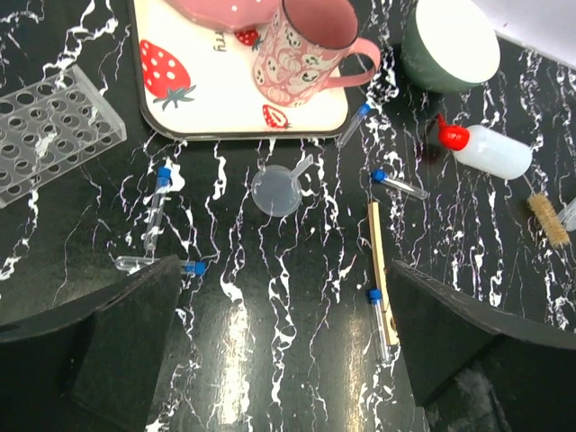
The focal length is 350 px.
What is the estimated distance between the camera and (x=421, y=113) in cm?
54.2

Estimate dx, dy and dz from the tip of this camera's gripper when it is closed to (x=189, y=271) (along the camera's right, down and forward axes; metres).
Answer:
(-0.101, 0.034, 0.211)

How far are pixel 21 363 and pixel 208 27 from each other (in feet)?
1.527

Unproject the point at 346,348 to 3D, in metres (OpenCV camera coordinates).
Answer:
(0.067, 0.151, 0.409)

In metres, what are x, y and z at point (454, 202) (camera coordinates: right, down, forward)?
(0.248, -0.026, 0.523)

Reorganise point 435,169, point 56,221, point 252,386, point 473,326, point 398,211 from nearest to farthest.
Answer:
point 473,326, point 56,221, point 252,386, point 398,211, point 435,169

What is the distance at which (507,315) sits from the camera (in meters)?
0.087

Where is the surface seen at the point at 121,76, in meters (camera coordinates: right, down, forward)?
(-0.188, -0.159, 0.388)

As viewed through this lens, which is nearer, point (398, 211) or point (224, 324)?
point (224, 324)

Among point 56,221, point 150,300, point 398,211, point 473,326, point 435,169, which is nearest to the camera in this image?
point 473,326

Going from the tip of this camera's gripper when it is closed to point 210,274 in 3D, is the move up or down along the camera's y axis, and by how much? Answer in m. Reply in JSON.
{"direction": "down", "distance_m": 0.039}

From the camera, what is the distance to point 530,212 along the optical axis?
0.578m

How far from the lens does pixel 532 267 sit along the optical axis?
55.0 cm

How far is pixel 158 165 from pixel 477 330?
0.364 m

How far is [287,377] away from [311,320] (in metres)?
0.066

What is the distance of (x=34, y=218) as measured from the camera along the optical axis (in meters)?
0.328

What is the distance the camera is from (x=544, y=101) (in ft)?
2.194

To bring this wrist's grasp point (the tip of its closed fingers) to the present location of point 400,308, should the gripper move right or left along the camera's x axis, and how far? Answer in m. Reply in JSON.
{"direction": "right", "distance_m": 0.044}

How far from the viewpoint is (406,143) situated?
516 mm

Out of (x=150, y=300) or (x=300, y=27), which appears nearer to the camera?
(x=150, y=300)

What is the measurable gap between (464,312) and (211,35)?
1.496ft

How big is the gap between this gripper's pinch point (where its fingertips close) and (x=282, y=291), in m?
0.256

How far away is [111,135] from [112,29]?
13.4 centimetres

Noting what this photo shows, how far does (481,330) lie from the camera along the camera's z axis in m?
0.077

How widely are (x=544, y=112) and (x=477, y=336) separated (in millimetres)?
765

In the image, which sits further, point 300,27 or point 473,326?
point 300,27

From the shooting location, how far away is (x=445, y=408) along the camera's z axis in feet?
0.310
